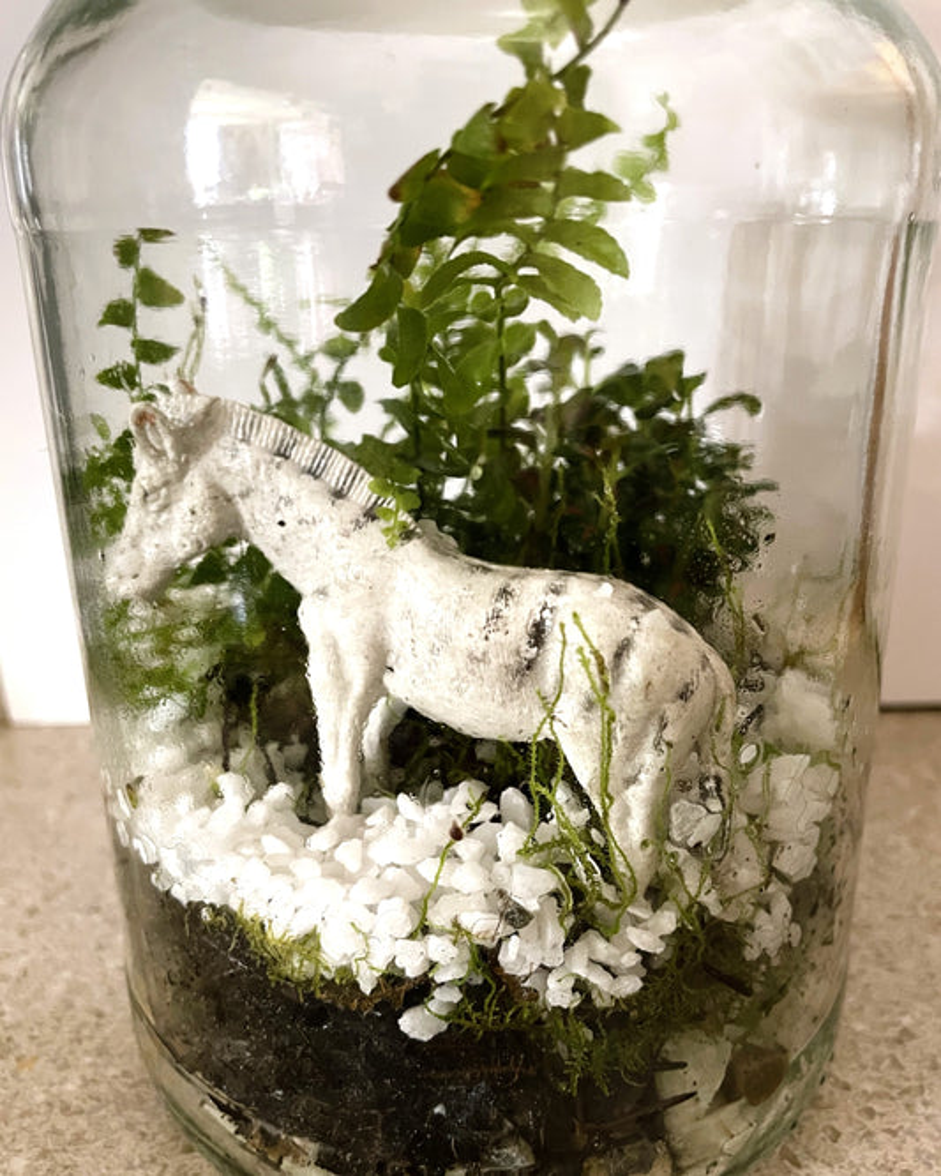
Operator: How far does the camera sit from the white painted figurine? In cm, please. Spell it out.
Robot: twenty-six centimetres
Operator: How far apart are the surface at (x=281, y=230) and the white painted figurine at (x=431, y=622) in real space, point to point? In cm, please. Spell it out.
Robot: seven centimetres
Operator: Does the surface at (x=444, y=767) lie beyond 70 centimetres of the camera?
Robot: no
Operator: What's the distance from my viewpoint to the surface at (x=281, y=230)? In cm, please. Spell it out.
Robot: twenty-seven centimetres
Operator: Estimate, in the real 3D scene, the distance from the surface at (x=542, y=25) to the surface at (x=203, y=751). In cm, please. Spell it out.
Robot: thirteen centimetres
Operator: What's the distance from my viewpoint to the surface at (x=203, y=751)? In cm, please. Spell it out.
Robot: twenty-nine centimetres
